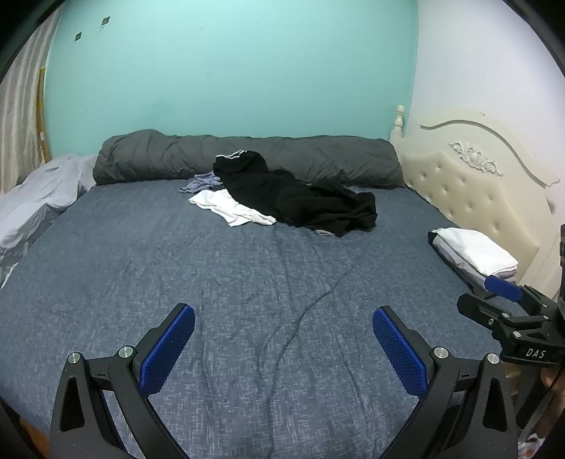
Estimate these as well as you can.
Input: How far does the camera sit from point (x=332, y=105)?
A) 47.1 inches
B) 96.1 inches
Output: A
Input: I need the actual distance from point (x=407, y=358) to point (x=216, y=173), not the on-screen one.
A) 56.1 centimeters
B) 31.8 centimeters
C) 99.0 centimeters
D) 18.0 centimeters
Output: C
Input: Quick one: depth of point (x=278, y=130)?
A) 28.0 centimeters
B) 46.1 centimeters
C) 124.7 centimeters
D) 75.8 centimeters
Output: C
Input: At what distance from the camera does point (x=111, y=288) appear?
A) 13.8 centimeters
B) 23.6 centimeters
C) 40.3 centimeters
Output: C
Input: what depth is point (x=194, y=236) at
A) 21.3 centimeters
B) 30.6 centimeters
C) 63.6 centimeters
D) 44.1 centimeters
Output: C
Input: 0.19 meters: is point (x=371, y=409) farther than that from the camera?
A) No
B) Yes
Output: B
